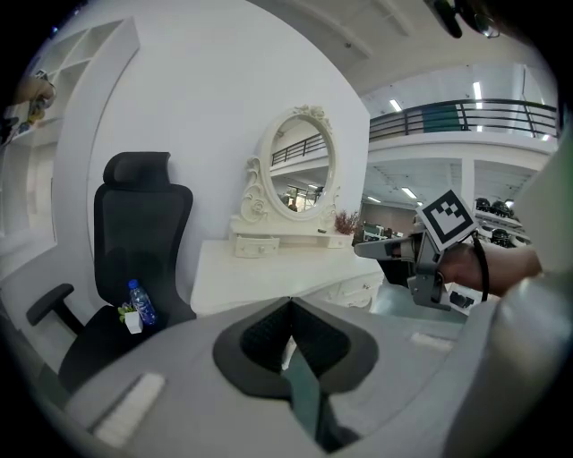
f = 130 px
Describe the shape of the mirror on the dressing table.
The mirror is oval.

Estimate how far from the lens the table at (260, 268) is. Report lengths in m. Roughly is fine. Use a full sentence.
From the look of it, the table at (260, 268) is 0.4 metres from the camera.

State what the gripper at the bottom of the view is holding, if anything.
The gripper doesn't appear to be holding anything.

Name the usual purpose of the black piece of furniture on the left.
Sitting on.

